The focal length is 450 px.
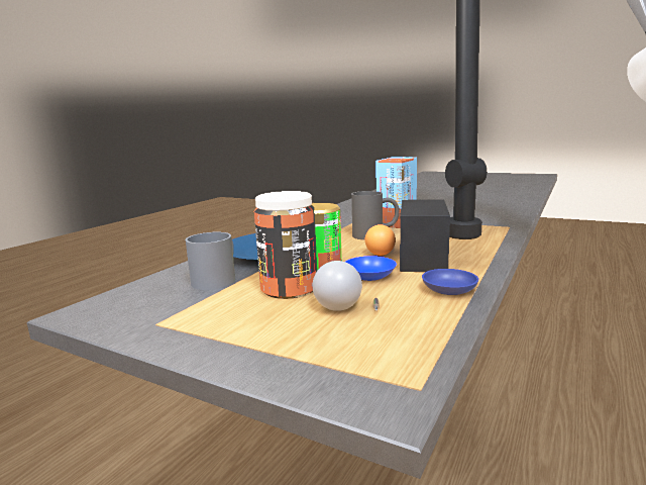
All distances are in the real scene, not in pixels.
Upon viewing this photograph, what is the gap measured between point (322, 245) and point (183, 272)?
10.27 inches

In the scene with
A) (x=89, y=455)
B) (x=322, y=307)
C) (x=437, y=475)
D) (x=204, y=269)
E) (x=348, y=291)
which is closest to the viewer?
(x=348, y=291)

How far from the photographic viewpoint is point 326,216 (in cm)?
72.1

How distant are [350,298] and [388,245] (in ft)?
0.844

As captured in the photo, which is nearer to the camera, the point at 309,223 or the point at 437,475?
the point at 309,223

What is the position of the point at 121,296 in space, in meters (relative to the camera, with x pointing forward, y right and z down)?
(0.698, -0.311, 0.083)

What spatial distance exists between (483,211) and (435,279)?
0.576 meters

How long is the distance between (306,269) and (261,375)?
21.4cm

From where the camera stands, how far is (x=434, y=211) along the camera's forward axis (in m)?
0.742

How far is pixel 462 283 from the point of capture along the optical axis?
67.5cm

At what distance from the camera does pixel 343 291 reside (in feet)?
1.888

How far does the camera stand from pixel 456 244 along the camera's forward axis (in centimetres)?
89.9

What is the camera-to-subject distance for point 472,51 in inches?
33.56

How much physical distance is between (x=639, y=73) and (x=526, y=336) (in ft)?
6.472

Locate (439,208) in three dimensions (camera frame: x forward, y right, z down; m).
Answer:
(0.764, 0.197, -0.057)

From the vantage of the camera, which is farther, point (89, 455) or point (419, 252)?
point (89, 455)

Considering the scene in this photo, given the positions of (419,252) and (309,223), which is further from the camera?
(419,252)

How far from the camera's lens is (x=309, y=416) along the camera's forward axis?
40.2 cm

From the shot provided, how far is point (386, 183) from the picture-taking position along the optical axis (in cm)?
103.1

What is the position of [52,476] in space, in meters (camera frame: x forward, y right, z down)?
(1.498, -0.894, 0.774)

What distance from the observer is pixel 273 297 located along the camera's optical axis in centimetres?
66.5

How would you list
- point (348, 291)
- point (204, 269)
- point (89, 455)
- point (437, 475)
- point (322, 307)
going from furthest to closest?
point (89, 455), point (437, 475), point (204, 269), point (322, 307), point (348, 291)

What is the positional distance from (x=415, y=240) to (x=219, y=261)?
1.030 feet
